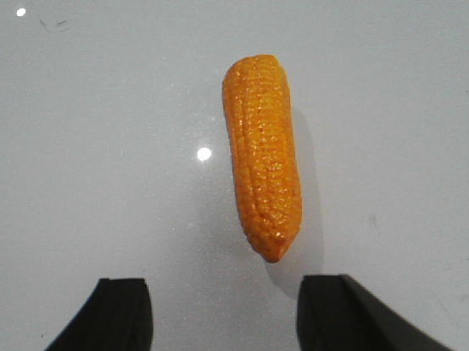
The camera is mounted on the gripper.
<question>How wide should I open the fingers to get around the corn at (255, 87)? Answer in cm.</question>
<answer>Around 3.7cm across.</answer>
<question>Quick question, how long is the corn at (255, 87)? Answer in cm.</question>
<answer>I'd put the corn at (255, 87) at 13.3cm.</answer>
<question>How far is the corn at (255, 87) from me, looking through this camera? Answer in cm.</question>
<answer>That's 26.2cm.</answer>
